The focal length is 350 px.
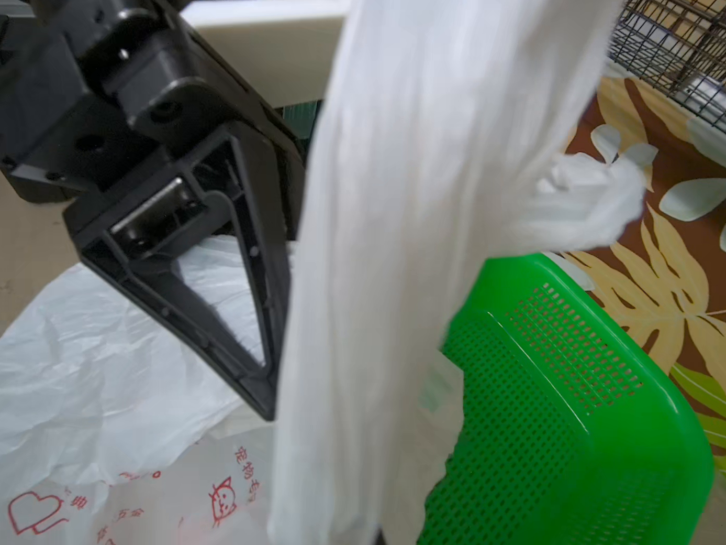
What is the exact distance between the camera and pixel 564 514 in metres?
0.36

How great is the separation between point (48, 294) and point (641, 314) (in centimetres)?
62.7

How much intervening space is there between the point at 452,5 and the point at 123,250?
101 mm

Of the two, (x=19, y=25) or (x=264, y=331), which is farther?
(x=19, y=25)

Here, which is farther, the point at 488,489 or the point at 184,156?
the point at 488,489

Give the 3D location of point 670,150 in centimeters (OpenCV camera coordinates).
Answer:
(35.2, -13.2, 43.6)

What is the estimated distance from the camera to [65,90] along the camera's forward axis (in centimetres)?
7.3

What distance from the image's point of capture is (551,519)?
36.3cm

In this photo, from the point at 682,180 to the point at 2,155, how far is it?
0.58m

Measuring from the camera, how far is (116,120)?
82mm

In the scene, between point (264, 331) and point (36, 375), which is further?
point (36, 375)

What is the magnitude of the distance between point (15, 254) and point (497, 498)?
1.783ft

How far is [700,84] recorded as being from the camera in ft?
0.96

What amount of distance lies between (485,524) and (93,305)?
0.37 m

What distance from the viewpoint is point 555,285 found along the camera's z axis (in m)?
0.43

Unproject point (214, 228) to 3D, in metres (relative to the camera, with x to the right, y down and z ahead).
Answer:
(-0.046, -0.013, 0.104)

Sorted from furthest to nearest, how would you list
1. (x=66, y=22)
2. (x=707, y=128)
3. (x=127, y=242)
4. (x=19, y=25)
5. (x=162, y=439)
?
(x=707, y=128)
(x=19, y=25)
(x=162, y=439)
(x=127, y=242)
(x=66, y=22)

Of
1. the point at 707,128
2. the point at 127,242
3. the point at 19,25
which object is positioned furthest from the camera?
the point at 707,128

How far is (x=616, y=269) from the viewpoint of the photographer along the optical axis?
1.701ft

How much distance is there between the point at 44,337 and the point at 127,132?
0.09 meters

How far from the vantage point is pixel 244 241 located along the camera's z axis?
0.10 metres

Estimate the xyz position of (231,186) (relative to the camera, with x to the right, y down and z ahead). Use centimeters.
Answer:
(-3.7, -2.2, 9.3)

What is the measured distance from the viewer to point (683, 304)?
0.47 meters
